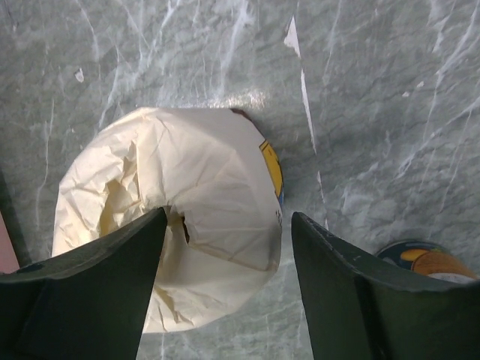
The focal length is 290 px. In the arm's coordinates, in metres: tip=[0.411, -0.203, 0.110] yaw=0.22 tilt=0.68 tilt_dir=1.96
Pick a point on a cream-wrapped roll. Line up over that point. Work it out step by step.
Cream-wrapped roll: at (202, 164)
Where the gripper would land: (227, 216)
Gap right in the image ≈ -0.007 m
Gap up in the image ≈ 0.029 m
Image right, in the arm's axes = (cos(yaw), sin(yaw)) = (cos(0.22), sin(0.22)) = (0.976, 0.218)
Image up, in the arm's axes = (-sin(yaw), cos(yaw)) = (-0.218, 0.976)
Move = gap right × image right + gap up × image up = -0.007 × (0.976, 0.218) + 0.029 × (-0.218, 0.976) = (-0.013, 0.027) m
Target = tip + move = (0.411, -0.203) + (-0.013, 0.027) = (0.398, -0.176) m
Distance to move = √((-0.013)² + 0.027²) = 0.030 m
Already lined up (within 0.02 m)? 0.030 ≥ 0.02, so no
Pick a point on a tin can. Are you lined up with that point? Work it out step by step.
Tin can: at (429, 259)
Where the gripper would land: (227, 216)
Gap right in the image ≈ 0.129 m
Gap up in the image ≈ -0.044 m
Image right, in the arm's axes = (cos(yaw), sin(yaw)) = (cos(0.22), sin(0.22)) = (0.976, 0.218)
Image up, in the arm's axes = (-sin(yaw), cos(yaw)) = (-0.218, 0.976)
Move = gap right × image right + gap up × image up = 0.129 × (0.976, 0.218) + (-0.044) × (-0.218, 0.976) = (0.135, -0.015) m
Target = tip + move = (0.411, -0.203) + (0.135, -0.015) = (0.546, -0.218) m
Distance to move = √(0.135² + (-0.015)²) = 0.136 m
Lined up (within 0.02 m)? 0.136 ≥ 0.02, so no
